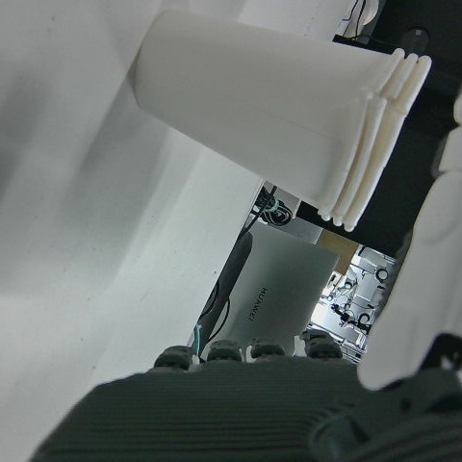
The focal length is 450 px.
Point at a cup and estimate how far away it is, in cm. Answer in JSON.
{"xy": [256, 105], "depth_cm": 18.2}
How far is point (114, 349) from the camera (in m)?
0.334
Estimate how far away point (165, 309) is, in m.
0.407
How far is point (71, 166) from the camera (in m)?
0.193
